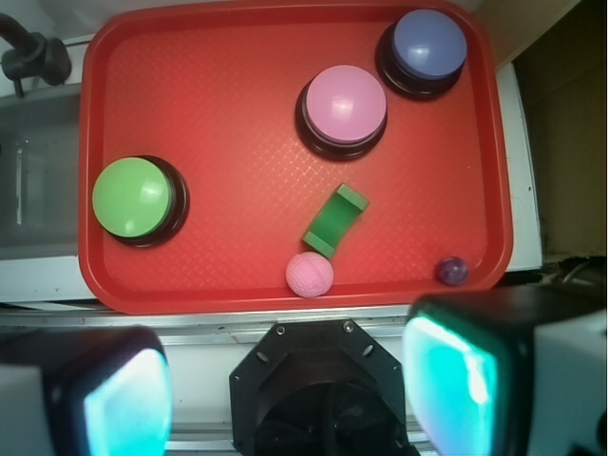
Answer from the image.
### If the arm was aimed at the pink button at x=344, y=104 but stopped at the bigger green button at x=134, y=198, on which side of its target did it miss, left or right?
left

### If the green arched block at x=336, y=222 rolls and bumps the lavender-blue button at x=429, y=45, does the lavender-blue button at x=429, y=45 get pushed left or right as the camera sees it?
right

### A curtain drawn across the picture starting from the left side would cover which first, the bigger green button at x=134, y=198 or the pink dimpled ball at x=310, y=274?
the bigger green button

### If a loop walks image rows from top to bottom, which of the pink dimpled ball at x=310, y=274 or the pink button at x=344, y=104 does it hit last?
the pink dimpled ball

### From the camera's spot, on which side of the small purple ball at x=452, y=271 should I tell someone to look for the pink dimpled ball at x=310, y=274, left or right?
left

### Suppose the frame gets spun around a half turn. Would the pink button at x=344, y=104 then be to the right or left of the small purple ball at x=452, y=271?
right

